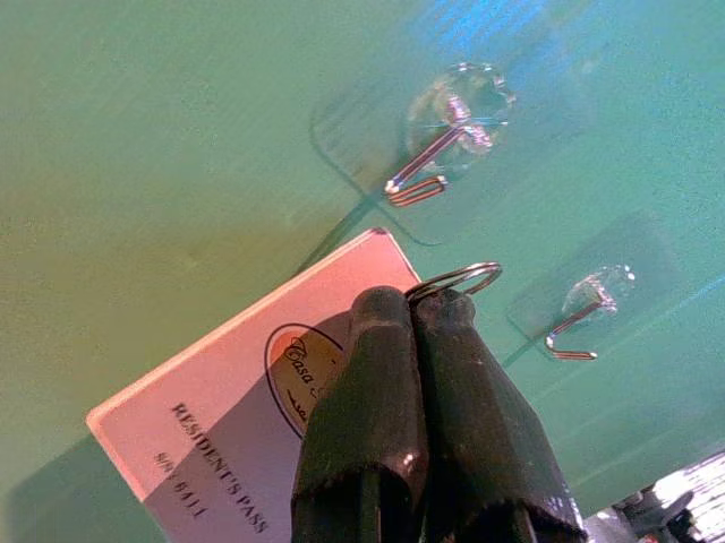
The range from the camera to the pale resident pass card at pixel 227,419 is 4.1 inches.
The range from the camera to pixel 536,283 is 6.5 inches.
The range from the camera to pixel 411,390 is 2.6 inches.
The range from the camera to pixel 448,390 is 2.6 inches.
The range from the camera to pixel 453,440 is 2.4 inches.
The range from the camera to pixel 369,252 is 4.7 inches.
